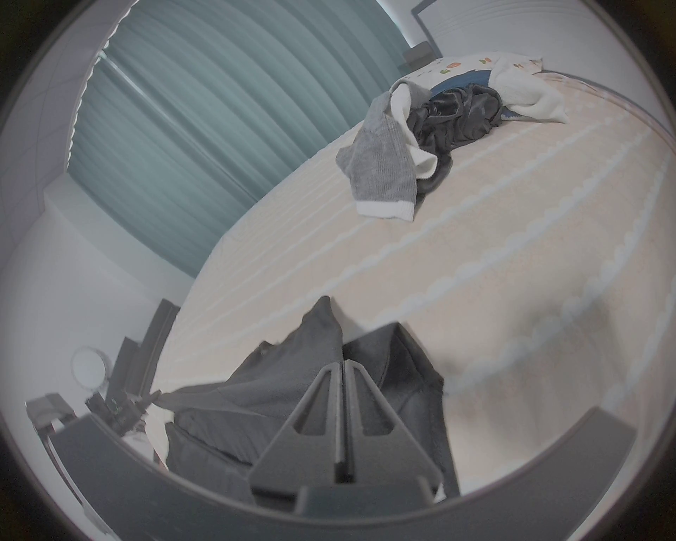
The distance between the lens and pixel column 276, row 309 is 28.0 centimetres.
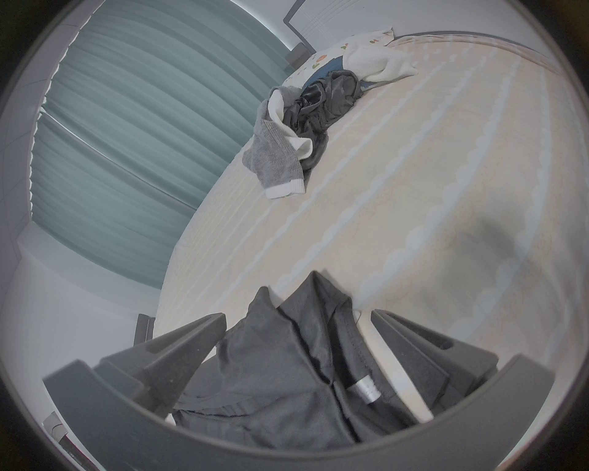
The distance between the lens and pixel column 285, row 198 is 28.8 centimetres.
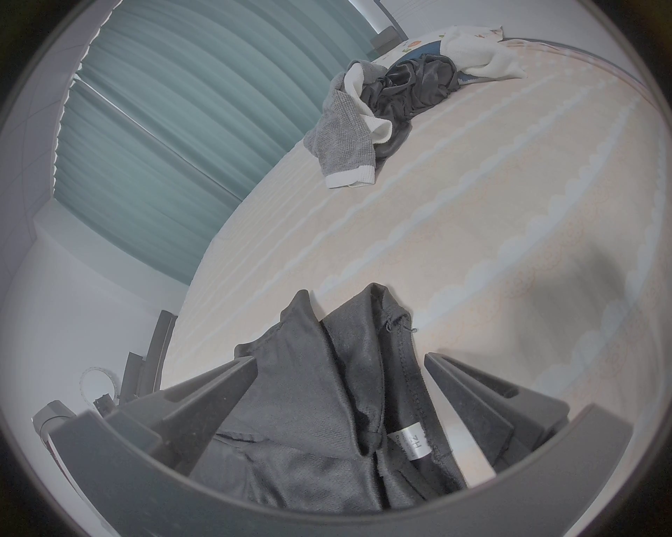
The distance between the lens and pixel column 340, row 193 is 26.4 centimetres.
